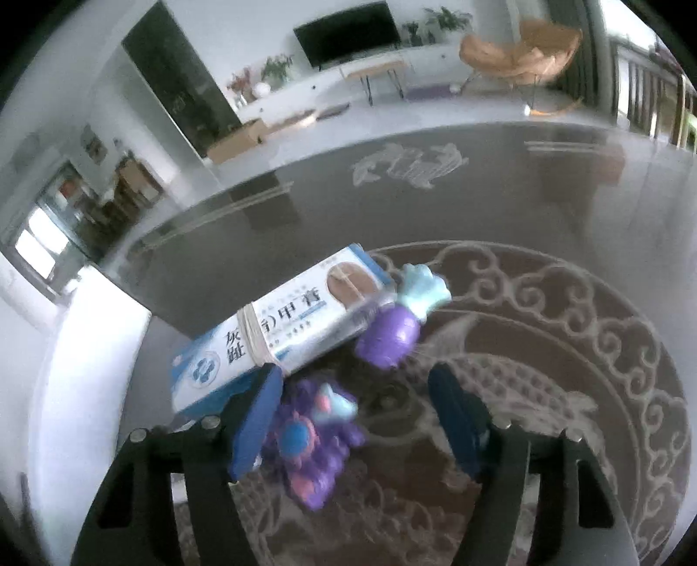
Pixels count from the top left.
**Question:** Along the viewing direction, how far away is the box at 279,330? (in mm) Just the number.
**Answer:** 141

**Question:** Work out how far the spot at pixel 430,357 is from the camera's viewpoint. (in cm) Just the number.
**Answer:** 14.0

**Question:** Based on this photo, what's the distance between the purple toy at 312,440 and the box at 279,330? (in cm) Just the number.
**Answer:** 6.0

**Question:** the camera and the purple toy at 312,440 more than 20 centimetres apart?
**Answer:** No.

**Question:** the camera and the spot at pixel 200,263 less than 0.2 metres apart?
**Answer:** No.

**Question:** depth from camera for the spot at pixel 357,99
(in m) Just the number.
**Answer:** 1.897

